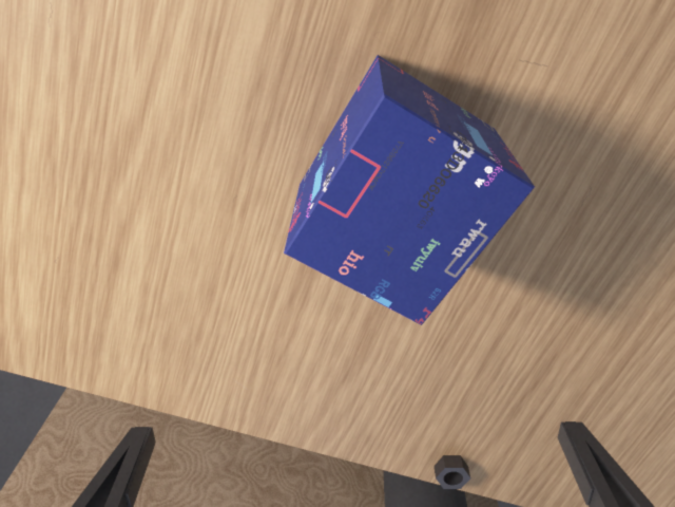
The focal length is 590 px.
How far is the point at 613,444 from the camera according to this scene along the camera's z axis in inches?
14.47

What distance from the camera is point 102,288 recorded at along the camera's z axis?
0.324 meters

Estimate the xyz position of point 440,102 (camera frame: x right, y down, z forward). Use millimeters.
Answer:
(43, -63, 246)

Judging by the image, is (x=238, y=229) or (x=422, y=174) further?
(x=238, y=229)

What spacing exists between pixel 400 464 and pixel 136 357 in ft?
0.589

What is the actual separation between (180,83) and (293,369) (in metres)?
0.171

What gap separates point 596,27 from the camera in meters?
0.252

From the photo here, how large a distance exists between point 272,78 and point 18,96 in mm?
120

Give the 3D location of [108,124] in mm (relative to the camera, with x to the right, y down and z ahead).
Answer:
(-109, -61, 279)

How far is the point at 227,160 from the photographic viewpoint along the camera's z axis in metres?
0.286

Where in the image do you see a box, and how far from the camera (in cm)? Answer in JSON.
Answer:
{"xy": [404, 194], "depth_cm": 21.3}

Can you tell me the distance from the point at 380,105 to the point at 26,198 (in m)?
0.201

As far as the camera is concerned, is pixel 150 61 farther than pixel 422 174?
Yes

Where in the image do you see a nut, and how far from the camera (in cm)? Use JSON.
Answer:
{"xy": [447, 473], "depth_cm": 38.3}

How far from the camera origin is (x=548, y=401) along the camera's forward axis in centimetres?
35.3

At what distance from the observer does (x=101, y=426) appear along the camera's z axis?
71.3cm

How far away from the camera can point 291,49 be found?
260 millimetres

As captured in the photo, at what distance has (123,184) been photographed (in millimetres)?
294
